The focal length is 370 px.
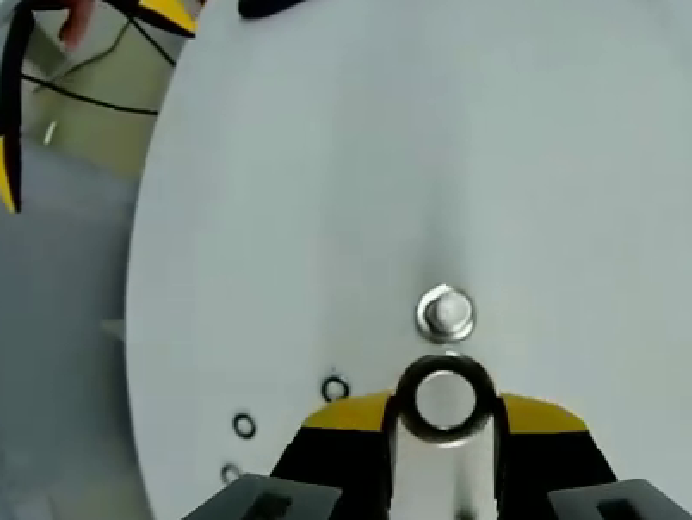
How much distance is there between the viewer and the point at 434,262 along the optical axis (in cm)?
22.3

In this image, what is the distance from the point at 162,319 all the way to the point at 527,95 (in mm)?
327

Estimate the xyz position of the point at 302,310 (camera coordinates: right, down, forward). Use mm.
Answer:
(-29, 33, 234)

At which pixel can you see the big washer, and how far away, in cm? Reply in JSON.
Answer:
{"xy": [444, 398], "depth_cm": 20.5}

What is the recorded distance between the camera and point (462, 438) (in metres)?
0.117

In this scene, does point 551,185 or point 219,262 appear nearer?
point 551,185

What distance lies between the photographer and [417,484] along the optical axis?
0.198m

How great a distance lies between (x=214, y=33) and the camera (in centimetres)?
31.4

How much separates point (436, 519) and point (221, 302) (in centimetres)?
20.4

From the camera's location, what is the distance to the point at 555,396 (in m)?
0.190

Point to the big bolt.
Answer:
(448, 314)

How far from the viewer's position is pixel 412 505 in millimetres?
196

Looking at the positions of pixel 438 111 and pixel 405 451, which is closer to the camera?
pixel 405 451

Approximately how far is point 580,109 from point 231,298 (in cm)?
29.5

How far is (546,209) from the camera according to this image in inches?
8.41

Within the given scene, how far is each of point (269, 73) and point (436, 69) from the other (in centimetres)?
14.1

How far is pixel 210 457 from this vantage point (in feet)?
0.751

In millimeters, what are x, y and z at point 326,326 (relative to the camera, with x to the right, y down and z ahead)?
(-13, 42, 229)
